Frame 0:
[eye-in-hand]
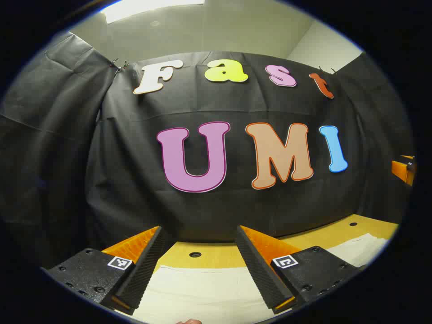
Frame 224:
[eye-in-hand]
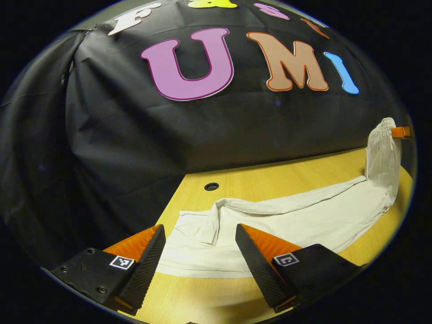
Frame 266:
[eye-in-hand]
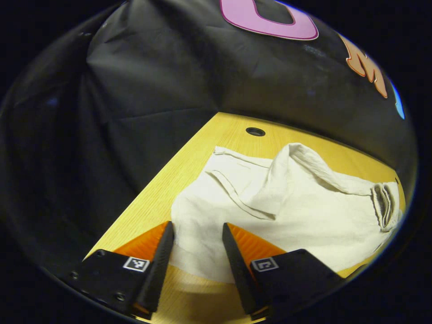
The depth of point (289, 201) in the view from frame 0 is 21.6 inches.
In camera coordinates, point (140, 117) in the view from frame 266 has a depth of 14.7 inches.
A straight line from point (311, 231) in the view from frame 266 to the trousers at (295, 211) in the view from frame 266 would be 1.5 inches long.
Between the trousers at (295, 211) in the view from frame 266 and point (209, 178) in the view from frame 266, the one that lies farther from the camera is point (209, 178) in the view from frame 266.
